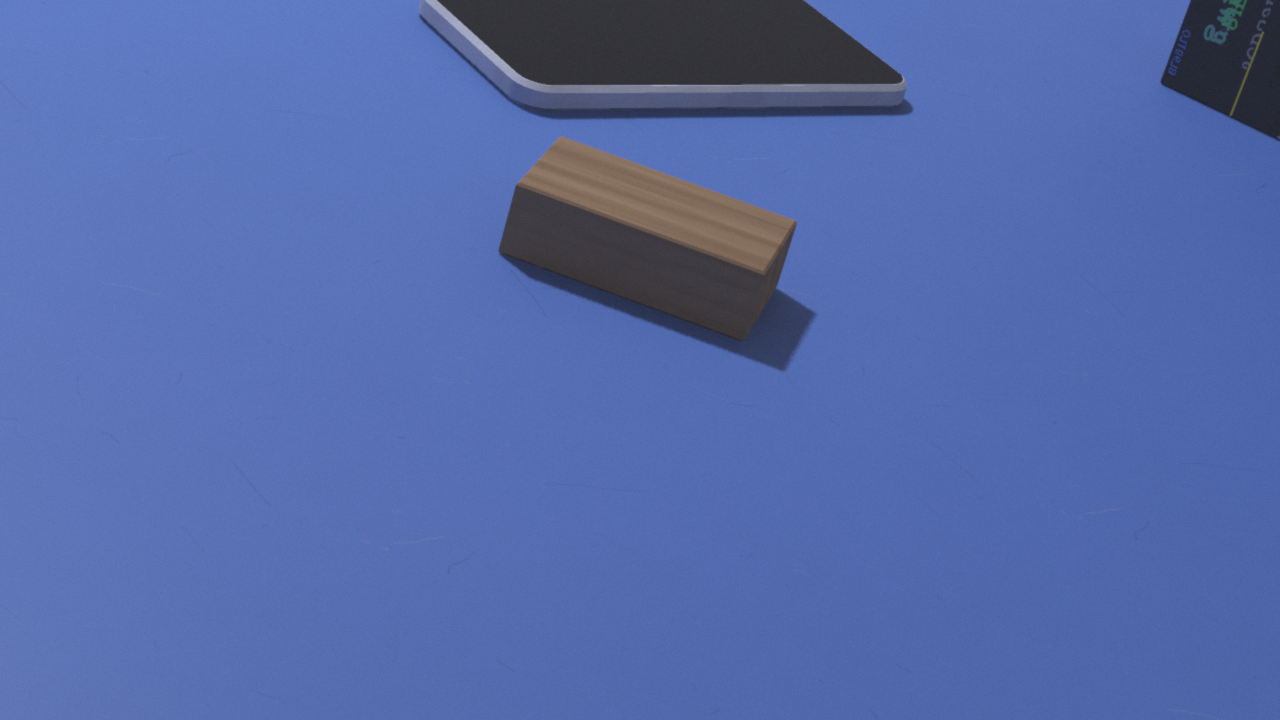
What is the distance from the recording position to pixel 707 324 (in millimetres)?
731

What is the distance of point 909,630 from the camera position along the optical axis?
0.628 meters

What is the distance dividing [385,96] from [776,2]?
0.179m

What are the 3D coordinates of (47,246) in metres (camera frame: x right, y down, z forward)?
(-0.140, -0.027, 0.679)

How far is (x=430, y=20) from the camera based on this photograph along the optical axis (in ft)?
2.824

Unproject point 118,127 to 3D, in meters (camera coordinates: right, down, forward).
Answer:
(-0.136, -0.060, 0.746)

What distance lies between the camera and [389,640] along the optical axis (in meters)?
0.572

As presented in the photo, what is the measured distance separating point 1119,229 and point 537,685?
35.3cm

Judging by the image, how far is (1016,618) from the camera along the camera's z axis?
645 millimetres

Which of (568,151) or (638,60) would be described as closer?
(568,151)

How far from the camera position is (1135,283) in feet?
2.729

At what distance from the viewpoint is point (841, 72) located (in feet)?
2.943

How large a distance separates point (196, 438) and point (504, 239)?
5.52 inches

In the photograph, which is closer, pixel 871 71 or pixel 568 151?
pixel 568 151

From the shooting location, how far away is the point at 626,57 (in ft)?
2.822

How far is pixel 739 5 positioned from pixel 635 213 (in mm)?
211

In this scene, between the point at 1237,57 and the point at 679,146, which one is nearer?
the point at 679,146
